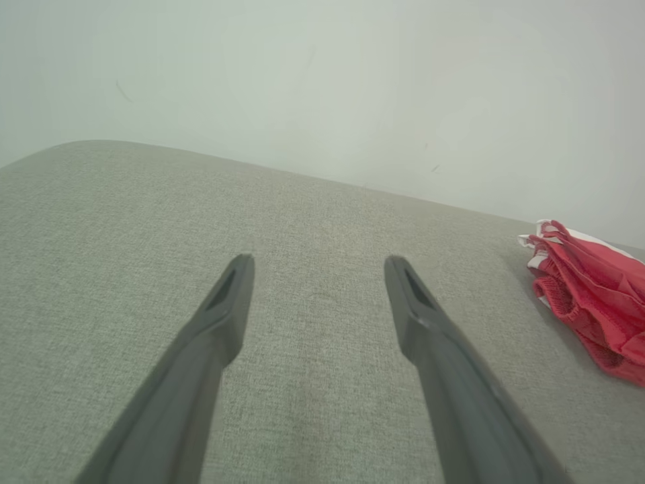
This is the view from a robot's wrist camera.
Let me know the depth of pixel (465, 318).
25.4 centimeters
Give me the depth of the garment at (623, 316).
23.8 centimeters
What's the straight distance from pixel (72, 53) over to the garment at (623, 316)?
78.7 centimeters
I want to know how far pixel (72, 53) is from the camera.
51.2 centimeters
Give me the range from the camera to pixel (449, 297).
27.1 centimeters
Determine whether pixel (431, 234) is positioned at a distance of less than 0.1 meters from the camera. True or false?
False
